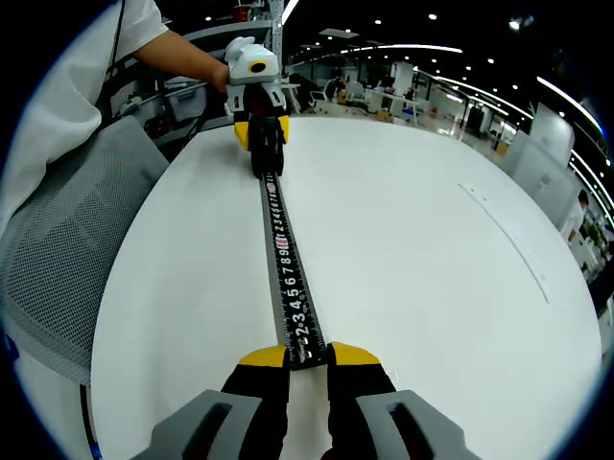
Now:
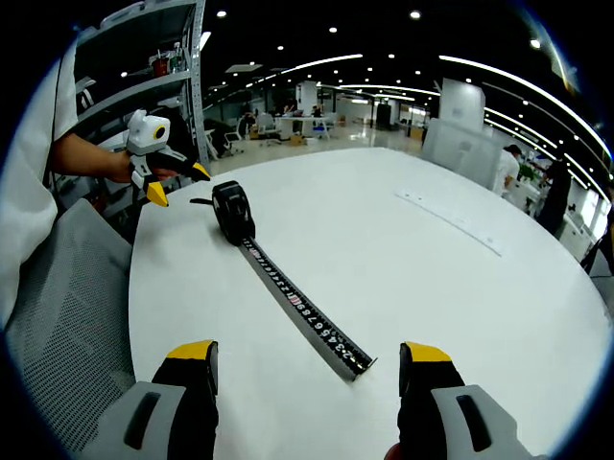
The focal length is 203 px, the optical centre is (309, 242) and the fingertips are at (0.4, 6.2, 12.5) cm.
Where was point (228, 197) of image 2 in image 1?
[261, 126]
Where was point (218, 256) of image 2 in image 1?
[237, 185]
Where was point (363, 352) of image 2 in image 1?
[321, 338]
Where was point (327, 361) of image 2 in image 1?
[278, 328]
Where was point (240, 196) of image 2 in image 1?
[273, 129]
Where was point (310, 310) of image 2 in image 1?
[291, 260]
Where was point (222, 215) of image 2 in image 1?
[252, 142]
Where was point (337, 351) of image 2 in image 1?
[292, 321]
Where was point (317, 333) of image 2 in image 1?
[281, 288]
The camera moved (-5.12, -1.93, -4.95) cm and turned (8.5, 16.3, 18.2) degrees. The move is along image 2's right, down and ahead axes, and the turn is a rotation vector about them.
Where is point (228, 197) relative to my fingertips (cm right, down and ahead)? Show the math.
Match in image 1: (261, 126)
Lens distortion: too large to triangulate
Depth ≈ 27.1 cm
Right of the camera ≈ -11.7 cm
Down from the camera ≈ -6.5 cm
From the fingertips = (right, down, depth) − fingertips = (-11.7, -6.5, 27.1) − (0.4, 6.2, 12.5) = (-12.1, -12.7, 14.6) cm
Between the fingers? no
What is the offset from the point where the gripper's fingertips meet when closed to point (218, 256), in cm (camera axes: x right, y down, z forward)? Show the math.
Match in image 1: (237, 185)
Lens distortion: small
Corrected for the turn = (237, 185) rotated by (-8.5, -16.3, -18.2) degrees = (154, 248)
Disparity in x = 154 − 218 = -64 px
Pixels from centre = 154 − 309 = -155 px
Depth = (focal length × move right − pixels from centre × move ahead) / disparity = (203 × (-5.12) − (-155) × (-4.95)) / (-64) = (-1039.36 − 767.25) / (-64) = -1806.61 / (-64) = 28.2 cm
Right of the camera ≈ -13.8 cm
Down from the camera ≈ 2.0 cm
From the fingertips = (right, down, depth) − fingertips = (-13.8, 2.0, 28.2) − (0.4, 6.2, 12.5) = (-14.2, -4.2, 15.7) cm
Between the fingers? no
